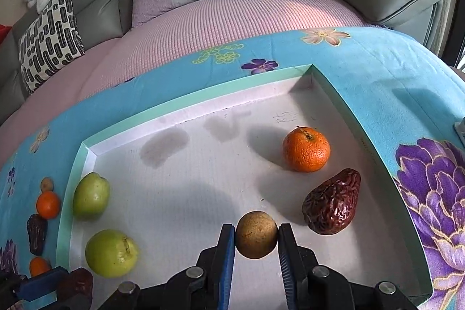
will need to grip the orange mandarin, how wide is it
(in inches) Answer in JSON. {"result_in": 1.4}
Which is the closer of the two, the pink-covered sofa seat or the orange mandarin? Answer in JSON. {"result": "orange mandarin"}
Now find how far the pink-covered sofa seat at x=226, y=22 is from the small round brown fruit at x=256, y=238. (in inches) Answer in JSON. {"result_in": 17.3}
